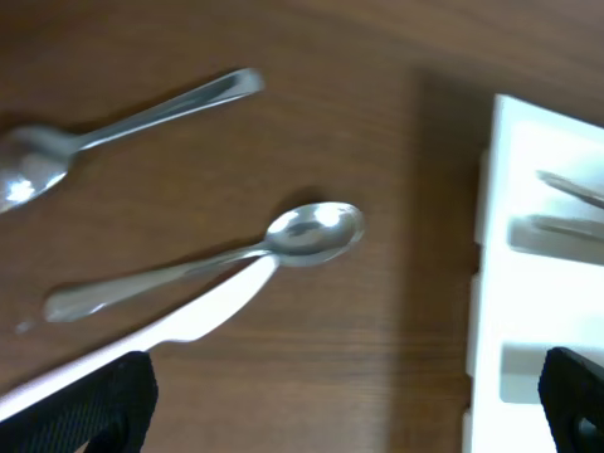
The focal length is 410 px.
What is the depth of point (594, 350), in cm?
35.6
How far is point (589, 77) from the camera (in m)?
0.405
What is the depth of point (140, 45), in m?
0.269
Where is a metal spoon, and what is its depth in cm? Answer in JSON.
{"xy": [317, 230], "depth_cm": 28.6}
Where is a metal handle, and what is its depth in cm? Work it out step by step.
Pixel: (239, 83)
Endpoints: (79, 137), (260, 77)
Size in the image = √((260 − 79)² + (137 − 77)²) = 191 px
Actual size ≈ 12.1 cm
Distance = focal length × actual size ÷ size in the image = 410 × 12.1 ÷ 191 = 26.0 cm
